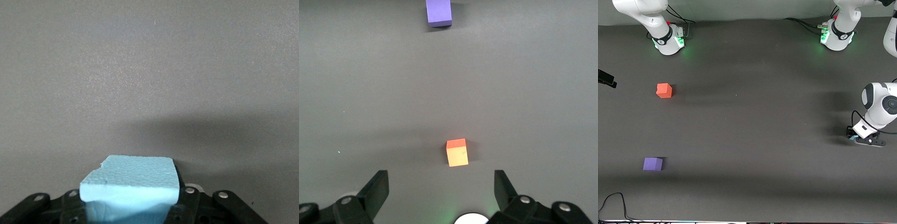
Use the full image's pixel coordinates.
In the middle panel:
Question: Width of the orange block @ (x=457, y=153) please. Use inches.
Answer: 2.4 in

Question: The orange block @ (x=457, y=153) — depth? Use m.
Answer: 0.552 m

